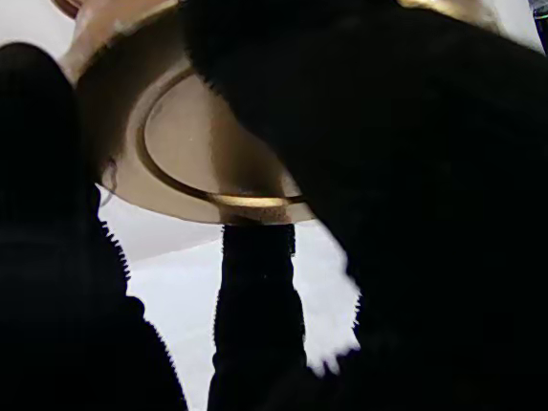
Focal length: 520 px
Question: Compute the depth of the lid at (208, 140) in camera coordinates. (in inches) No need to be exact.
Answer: 5 in.

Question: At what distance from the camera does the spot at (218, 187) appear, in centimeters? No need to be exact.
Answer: 14 cm.

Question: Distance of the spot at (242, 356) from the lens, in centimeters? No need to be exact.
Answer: 15 cm.

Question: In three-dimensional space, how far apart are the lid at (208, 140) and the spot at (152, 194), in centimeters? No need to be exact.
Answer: 2 cm.

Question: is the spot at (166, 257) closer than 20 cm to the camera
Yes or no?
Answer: No.

